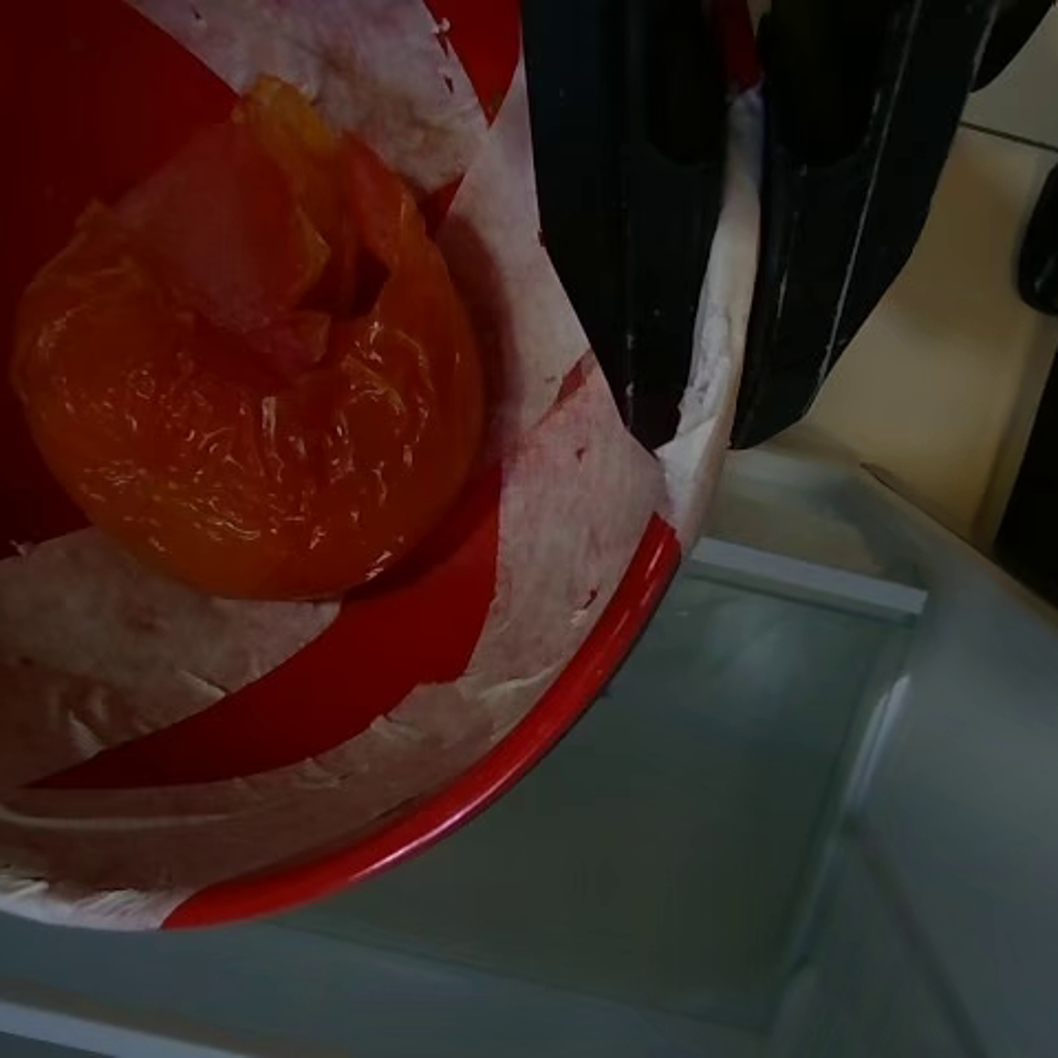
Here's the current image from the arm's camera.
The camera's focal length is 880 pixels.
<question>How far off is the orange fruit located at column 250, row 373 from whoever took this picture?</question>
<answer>Roughly 13.8 centimeters.</answer>
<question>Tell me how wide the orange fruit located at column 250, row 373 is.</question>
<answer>Roughly 7.1 centimeters.</answer>
